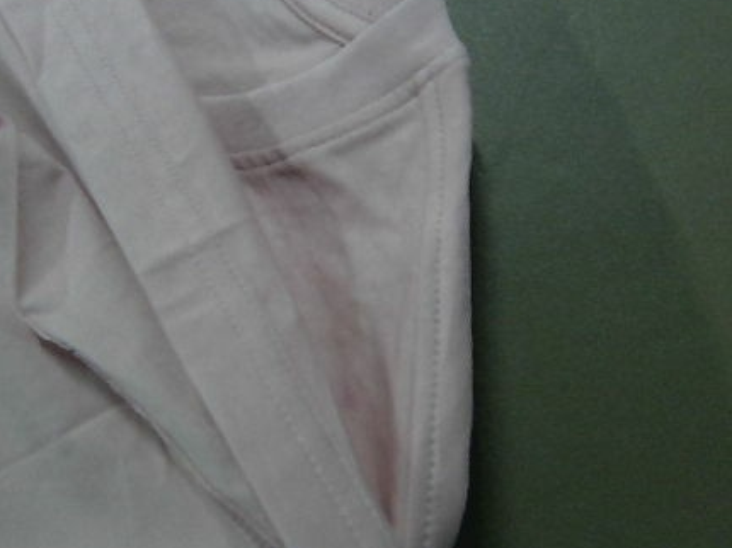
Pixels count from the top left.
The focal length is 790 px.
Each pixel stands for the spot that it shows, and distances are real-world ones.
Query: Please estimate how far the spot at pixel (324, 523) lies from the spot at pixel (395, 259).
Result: approximately 2.6in
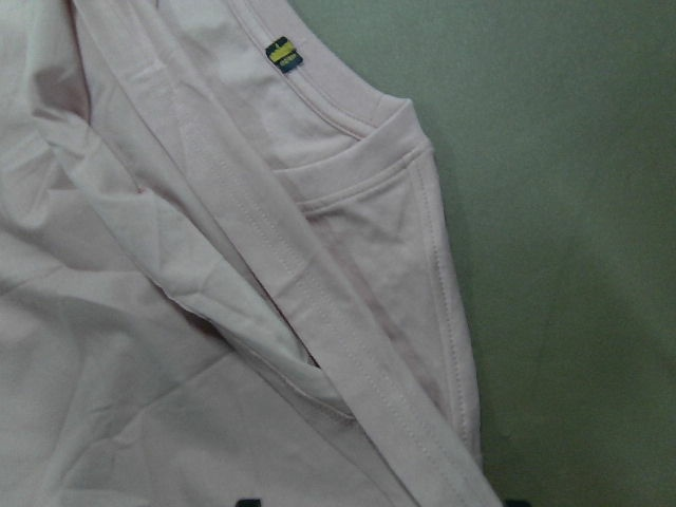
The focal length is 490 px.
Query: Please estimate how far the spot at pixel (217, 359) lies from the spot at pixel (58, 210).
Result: approximately 4.5in
